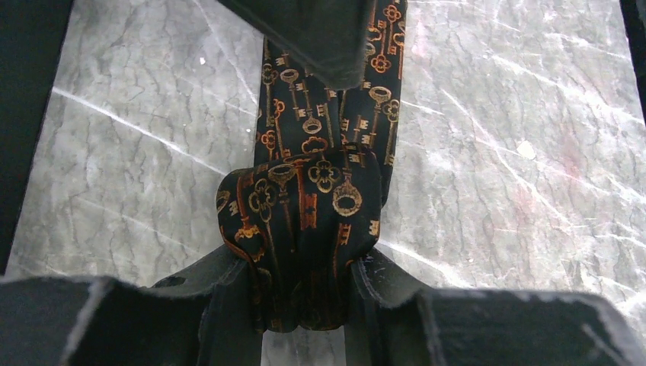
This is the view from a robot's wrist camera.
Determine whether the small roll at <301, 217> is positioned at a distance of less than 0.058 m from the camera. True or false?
False
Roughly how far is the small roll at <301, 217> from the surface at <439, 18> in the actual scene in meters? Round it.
Approximately 0.16 m
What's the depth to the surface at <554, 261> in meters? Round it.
Approximately 0.16 m
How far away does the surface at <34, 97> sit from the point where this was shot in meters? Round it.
Approximately 0.16 m
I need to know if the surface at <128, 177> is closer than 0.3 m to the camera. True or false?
True
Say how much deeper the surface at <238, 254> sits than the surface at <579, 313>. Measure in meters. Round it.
Approximately 0.07 m
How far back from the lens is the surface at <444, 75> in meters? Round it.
Approximately 0.18 m
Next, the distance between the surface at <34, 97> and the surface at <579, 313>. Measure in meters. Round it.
Approximately 0.22 m
